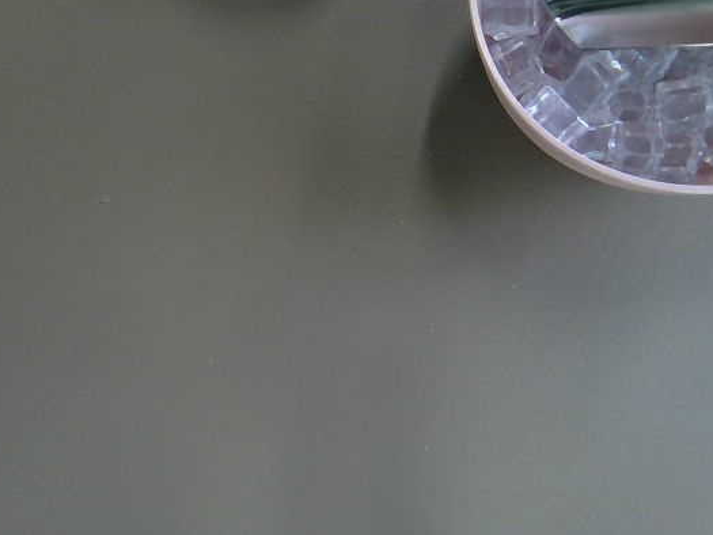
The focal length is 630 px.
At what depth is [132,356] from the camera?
15.48 inches

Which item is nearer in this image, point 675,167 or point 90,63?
point 675,167

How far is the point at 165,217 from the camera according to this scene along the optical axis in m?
0.399

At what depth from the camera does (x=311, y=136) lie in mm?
394

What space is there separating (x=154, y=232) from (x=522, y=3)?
0.252m

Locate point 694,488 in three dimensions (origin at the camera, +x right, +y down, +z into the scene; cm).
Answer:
(18.7, 12.2, 35.3)

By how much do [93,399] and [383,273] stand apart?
0.663 feet

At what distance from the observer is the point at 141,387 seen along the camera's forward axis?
1.282 feet

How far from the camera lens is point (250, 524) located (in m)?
0.376

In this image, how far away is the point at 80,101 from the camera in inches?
16.23

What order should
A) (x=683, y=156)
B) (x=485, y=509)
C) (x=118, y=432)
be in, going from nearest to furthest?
1. (x=683, y=156)
2. (x=485, y=509)
3. (x=118, y=432)

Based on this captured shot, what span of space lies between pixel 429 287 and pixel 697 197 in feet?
0.521

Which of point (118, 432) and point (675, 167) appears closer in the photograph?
point (675, 167)

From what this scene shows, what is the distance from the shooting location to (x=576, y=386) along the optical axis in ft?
1.194

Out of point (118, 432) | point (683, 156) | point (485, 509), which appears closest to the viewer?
point (683, 156)

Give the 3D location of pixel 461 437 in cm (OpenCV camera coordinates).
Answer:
(6.1, 10.0, 36.8)

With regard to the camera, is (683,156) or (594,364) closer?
(683,156)

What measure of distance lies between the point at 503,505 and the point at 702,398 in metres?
0.126

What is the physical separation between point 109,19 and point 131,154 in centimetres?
9.4

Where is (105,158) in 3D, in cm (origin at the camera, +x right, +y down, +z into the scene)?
(-16.5, -7.2, 40.7)

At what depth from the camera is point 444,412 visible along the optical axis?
37.0cm

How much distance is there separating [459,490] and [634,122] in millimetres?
222

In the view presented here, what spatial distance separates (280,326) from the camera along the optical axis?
385 millimetres
